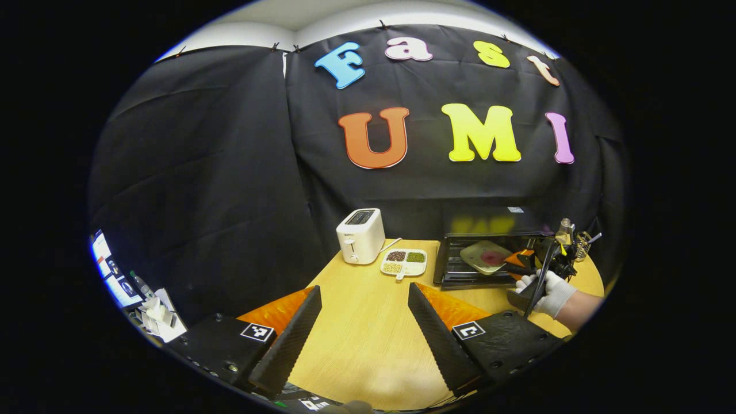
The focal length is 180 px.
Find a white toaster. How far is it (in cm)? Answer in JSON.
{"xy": [360, 236], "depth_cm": 57.1}
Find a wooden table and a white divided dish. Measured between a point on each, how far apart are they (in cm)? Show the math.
Wooden table: pixel (362, 327), depth ~ 36.0 cm
White divided dish: pixel (405, 262), depth ~ 57.5 cm
Difference across the image ~ 18.6 cm
Depth difference = 57.5 - 36.0 = 21.5 cm
Straight-line distance = sqrt(difference across the image**2 + depth difference**2) = sqrt(18.6**2 + 21.5**2) = 28.4 cm
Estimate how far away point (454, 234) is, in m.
0.39
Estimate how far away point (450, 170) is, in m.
0.67
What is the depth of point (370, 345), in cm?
30.2
